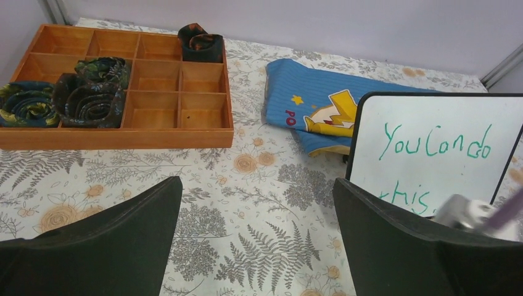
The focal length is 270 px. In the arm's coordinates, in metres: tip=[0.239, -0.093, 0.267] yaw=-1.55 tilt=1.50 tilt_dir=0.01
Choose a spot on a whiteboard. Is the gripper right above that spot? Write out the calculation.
Whiteboard: at (435, 140)
Where the gripper would land: (227, 276)
Offset right in the image ≈ 0.281 m
Offset up in the image ≈ 0.167 m
Image right, in the arm's axes = (cos(yaw), sin(yaw)) = (cos(-1.55), sin(-1.55)) = (0.021, -1.000)
Image up, in the arm's axes = (-sin(yaw), cos(yaw)) = (1.000, 0.021)
Move = offset right · image right + offset up · image up = 0.281 · (0.021, -1.000) + 0.167 · (1.000, 0.021) = (0.173, -0.277) m
Target = tip + move = (0.239, -0.093) + (0.173, -0.277) = (0.412, -0.370) m
Distance to move = √(0.173² + (-0.277)²) = 0.327 m
Lined up (within 0.02 m)? 0.327 ≥ 0.02, so no
